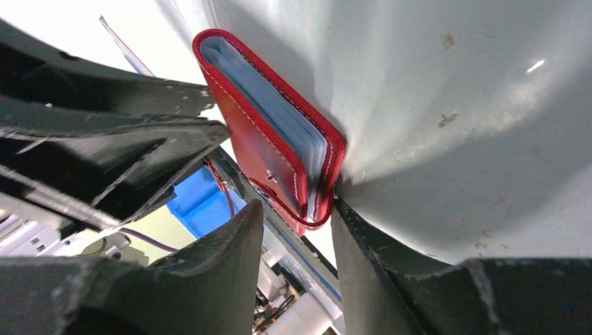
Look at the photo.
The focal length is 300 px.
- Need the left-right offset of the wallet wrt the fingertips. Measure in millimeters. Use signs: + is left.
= 3
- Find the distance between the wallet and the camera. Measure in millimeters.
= 105
